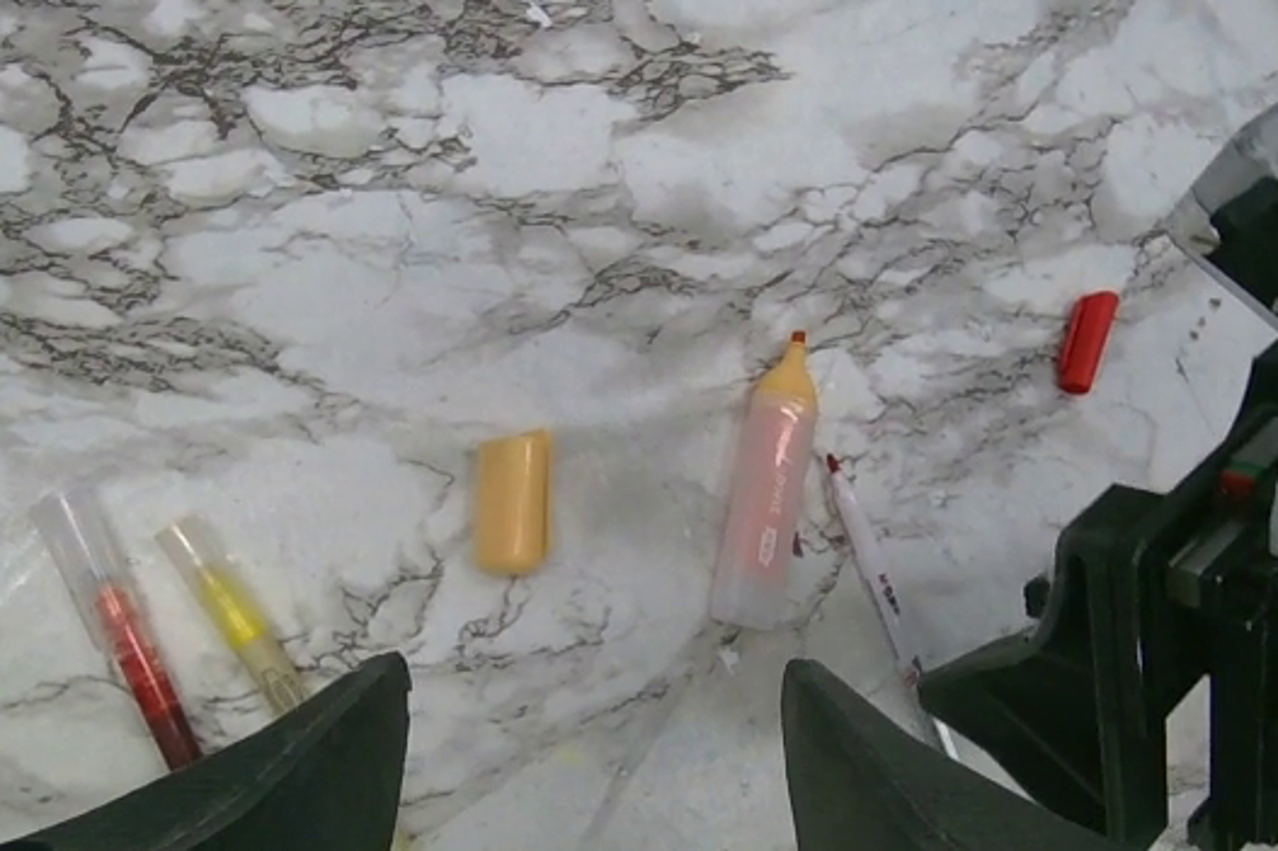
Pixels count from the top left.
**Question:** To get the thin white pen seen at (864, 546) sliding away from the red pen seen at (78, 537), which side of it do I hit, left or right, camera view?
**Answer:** left

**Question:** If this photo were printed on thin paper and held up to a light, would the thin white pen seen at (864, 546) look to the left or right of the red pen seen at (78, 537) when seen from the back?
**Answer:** left

